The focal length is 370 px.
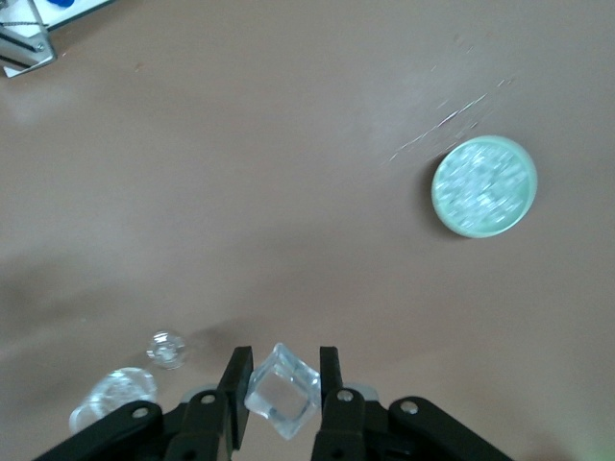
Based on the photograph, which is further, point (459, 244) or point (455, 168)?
point (459, 244)

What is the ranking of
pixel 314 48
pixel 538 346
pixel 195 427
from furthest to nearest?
pixel 538 346
pixel 314 48
pixel 195 427

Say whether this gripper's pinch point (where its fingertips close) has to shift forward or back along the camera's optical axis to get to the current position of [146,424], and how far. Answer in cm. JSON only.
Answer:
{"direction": "back", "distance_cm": 6.0}

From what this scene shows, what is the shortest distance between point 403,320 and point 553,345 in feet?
0.791

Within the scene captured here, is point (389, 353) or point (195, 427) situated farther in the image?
point (389, 353)

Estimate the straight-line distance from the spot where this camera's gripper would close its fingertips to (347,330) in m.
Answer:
0.458

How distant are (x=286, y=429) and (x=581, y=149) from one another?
0.594 meters

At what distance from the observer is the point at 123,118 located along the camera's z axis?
0.574 m

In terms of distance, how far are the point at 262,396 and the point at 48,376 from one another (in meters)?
0.712

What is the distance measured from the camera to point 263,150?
22.32 inches

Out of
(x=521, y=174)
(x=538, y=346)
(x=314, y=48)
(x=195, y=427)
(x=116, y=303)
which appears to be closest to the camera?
(x=195, y=427)

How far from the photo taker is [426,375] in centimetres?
60.7

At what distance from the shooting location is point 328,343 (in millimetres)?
611

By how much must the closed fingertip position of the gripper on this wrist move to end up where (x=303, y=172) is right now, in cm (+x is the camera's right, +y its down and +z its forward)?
(0.1, -15.1, 40.4)

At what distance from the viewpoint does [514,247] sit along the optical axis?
1.849 feet

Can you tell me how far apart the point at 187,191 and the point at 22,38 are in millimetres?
322

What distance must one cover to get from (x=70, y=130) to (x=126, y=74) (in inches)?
5.05

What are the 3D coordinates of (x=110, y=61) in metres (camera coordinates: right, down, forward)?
(-0.304, -0.260, 0.562)

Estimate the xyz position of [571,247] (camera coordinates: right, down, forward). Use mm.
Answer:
(396, 23, 558)

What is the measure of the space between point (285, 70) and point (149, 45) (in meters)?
0.210

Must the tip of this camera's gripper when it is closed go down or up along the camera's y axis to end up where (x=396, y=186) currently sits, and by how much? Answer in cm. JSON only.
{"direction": "up", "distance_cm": 12.8}

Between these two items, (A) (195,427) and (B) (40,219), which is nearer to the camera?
(A) (195,427)

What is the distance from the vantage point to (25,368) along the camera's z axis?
662mm

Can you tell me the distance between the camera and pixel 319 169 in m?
0.566

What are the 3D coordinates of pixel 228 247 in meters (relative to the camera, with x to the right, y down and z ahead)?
(-0.130, 0.024, 0.596)

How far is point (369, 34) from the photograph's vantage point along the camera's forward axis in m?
0.530

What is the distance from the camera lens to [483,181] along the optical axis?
0.520 meters
